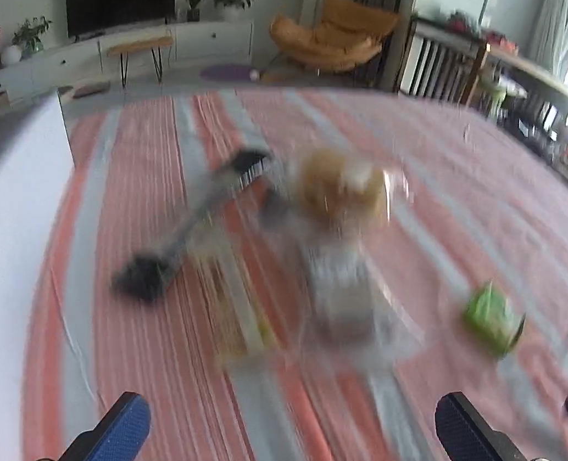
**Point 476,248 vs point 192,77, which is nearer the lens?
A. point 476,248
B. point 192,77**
A. point 476,248

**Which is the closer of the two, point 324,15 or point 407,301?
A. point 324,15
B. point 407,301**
B. point 407,301

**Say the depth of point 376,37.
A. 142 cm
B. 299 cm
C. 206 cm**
C. 206 cm

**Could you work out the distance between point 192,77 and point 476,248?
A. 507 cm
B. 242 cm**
B. 242 cm

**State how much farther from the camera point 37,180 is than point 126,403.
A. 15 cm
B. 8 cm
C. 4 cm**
A. 15 cm

